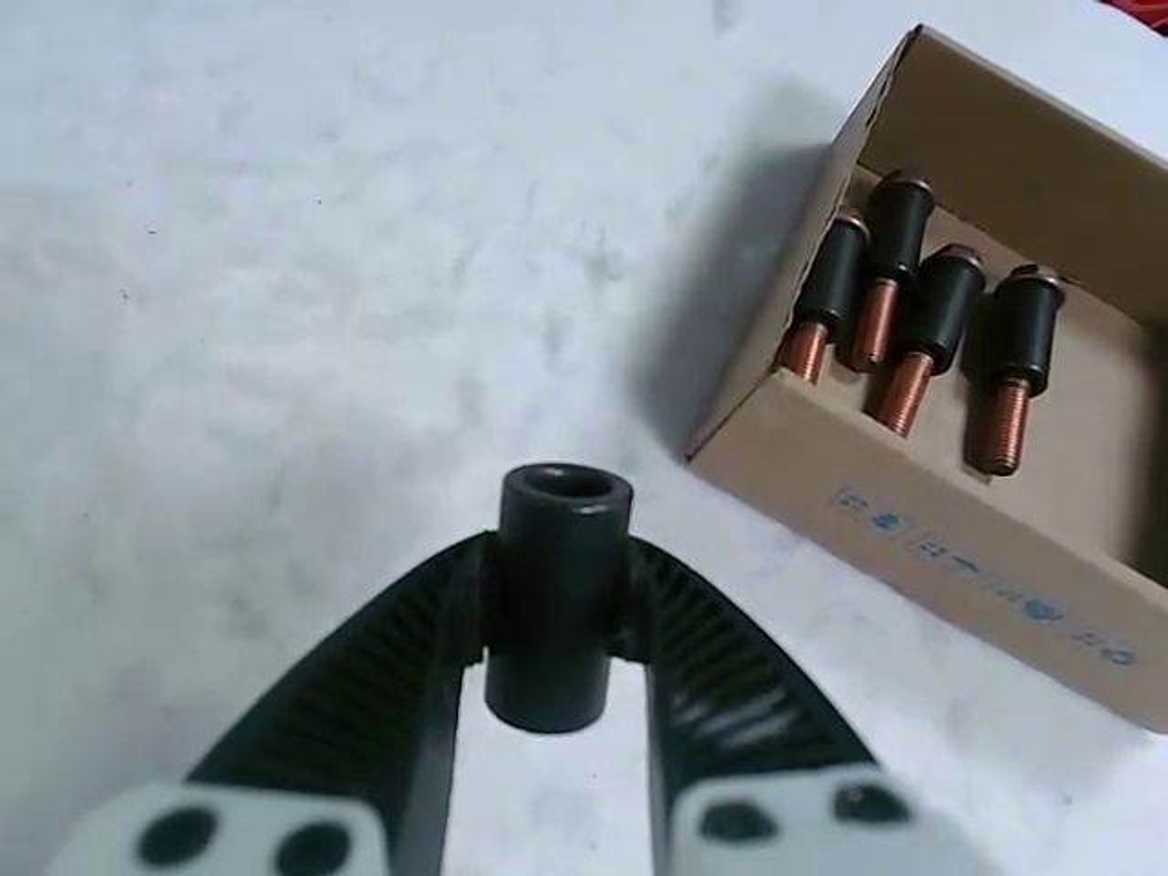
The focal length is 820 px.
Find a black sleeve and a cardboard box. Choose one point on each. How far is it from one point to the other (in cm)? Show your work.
Black sleeve: at (555, 604), depth ≈ 12.1 cm
Cardboard box: at (915, 530), depth ≈ 19.4 cm
Offset across the image ≈ 8.2 cm
Depth offset = 19.4 − 12.1 = 7.3 cm
Total distance = √(offset across the image² + depth offset²) = √(8.2² + 7.3²) = 11.0 cm
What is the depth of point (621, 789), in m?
0.188
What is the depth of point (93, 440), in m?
0.201
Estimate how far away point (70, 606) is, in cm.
18.4
